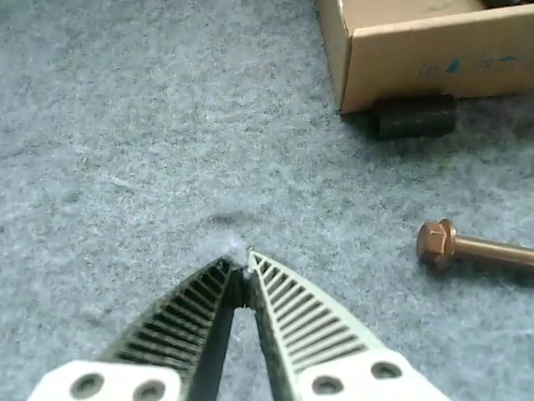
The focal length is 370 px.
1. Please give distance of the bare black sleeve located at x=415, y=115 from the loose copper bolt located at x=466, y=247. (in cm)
Around 6.1 centimeters, point to point.
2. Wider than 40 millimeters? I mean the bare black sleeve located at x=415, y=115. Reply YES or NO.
NO
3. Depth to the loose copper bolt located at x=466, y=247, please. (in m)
Roughly 0.148 meters.
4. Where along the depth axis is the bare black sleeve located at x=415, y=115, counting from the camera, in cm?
Around 16.9 centimeters.
